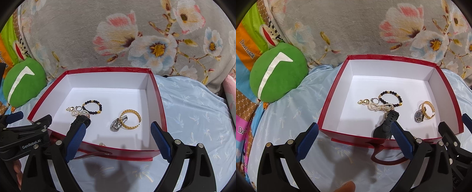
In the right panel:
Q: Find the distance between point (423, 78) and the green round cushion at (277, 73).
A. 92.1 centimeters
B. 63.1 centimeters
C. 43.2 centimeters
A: B. 63.1 centimeters
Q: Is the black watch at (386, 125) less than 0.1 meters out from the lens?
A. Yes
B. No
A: B. No
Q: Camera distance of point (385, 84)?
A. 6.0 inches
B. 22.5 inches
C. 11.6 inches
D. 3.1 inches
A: C. 11.6 inches
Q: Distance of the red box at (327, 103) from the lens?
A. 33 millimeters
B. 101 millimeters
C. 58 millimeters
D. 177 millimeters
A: D. 177 millimeters
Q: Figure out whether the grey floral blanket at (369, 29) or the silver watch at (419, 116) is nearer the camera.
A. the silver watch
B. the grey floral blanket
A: A. the silver watch
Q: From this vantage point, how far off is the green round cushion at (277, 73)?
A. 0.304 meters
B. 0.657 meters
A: A. 0.304 meters
